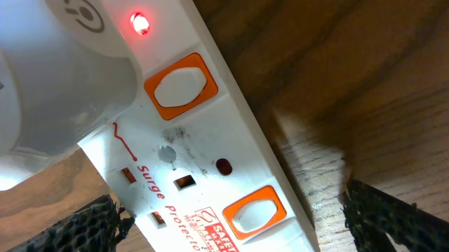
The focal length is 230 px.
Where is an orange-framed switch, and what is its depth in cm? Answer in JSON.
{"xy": [181, 85], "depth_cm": 7.4}
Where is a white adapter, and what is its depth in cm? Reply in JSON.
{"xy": [48, 77], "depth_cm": 4.5}
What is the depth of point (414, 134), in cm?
8.2
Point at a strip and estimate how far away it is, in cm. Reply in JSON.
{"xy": [210, 161], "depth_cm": 7.9}
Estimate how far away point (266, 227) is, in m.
0.085
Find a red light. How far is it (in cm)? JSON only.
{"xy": [140, 22], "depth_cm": 6.9}
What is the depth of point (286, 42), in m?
0.082
